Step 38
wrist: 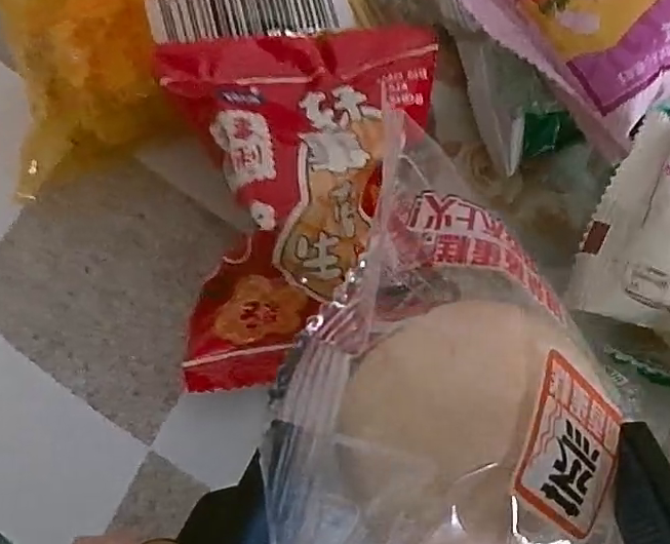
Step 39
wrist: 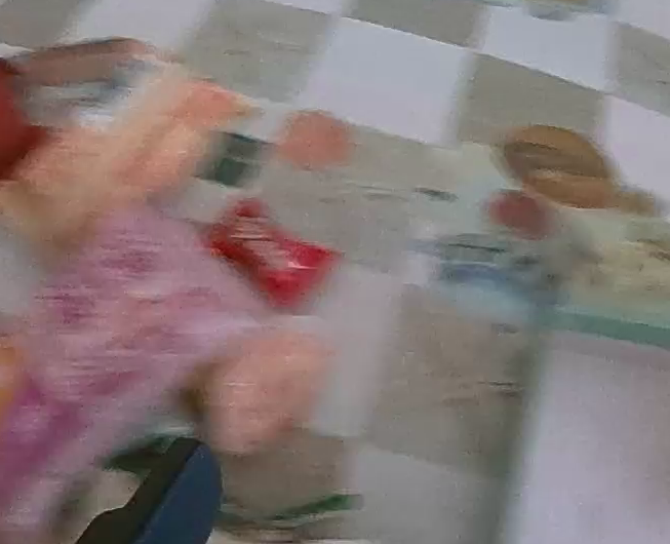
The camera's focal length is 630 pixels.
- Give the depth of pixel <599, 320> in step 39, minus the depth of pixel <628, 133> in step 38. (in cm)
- 5.6 cm
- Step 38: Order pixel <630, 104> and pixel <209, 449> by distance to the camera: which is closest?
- pixel <630, 104>
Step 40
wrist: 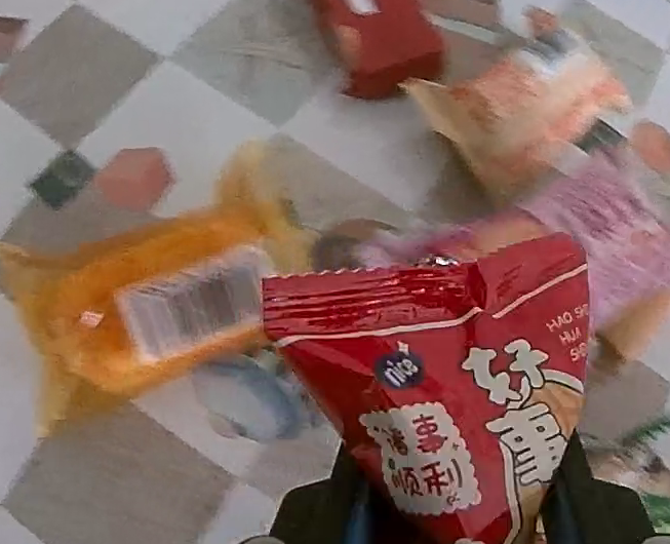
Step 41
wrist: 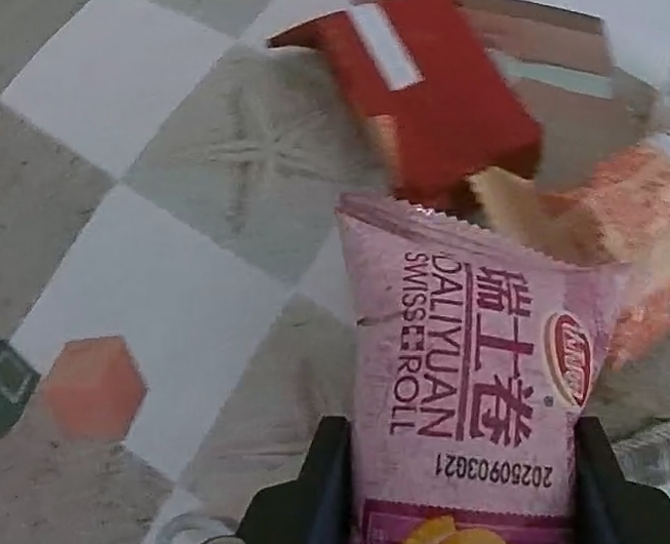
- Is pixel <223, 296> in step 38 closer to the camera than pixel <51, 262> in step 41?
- yes
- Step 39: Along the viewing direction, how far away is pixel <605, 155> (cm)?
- 25.1 cm
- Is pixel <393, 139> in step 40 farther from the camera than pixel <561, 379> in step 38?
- yes
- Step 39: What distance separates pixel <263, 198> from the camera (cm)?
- 24.1 cm
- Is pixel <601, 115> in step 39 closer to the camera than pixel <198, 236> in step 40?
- no
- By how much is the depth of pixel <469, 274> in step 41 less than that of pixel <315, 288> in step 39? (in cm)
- 11.7 cm
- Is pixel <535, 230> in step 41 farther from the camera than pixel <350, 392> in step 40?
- yes
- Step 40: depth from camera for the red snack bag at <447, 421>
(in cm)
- 9.4 cm
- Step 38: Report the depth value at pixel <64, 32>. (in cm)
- 12.7 cm
